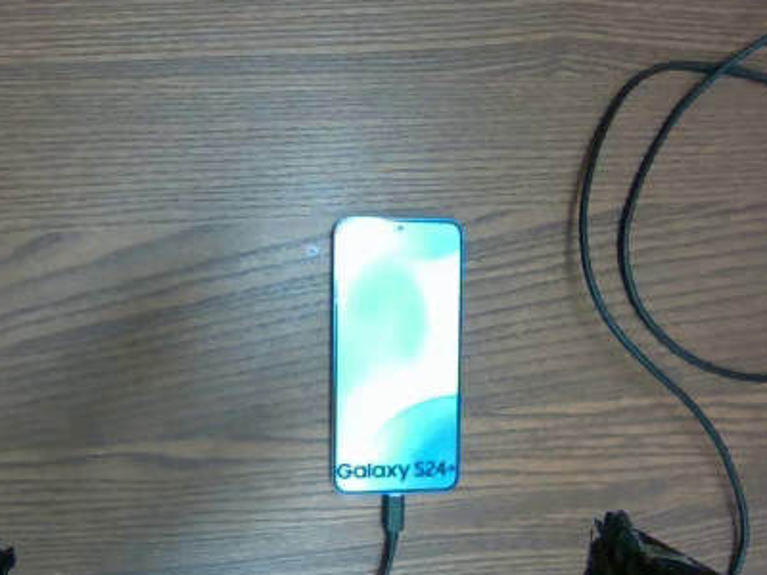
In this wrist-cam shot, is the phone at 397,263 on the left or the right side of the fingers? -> Right.
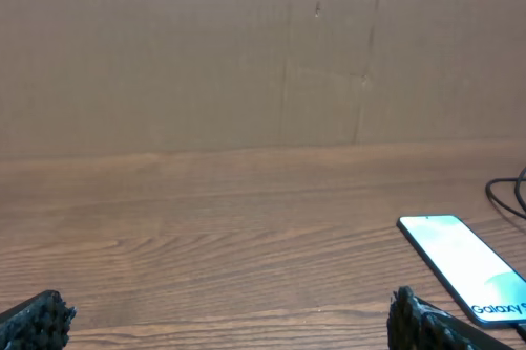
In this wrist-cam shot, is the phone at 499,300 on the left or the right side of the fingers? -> Right.
